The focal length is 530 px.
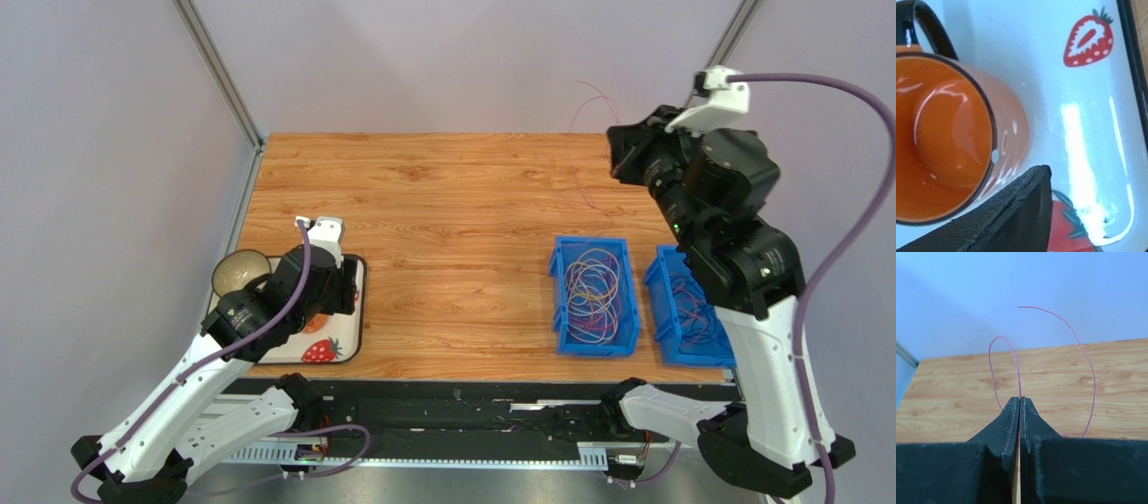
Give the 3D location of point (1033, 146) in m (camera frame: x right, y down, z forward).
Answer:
(0.009, 0.014, 0.366)

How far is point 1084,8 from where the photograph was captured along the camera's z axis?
354 millimetres

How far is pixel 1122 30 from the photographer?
34.5 centimetres

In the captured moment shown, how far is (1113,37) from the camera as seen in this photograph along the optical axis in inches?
13.73

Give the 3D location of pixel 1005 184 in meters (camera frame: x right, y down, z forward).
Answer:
(-0.009, 0.035, 0.334)

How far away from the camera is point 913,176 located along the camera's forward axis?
0.358m

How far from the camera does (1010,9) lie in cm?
36.7

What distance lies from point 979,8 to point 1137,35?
10.8 cm

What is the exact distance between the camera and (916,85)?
0.347 meters

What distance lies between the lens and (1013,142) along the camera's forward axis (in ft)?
1.045

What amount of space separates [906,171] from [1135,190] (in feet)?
0.474

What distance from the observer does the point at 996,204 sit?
0.382ft

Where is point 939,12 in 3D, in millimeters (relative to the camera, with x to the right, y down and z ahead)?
(-53, -77, 379)

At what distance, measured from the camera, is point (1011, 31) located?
1.205ft

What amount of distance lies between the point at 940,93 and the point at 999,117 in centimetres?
8.7
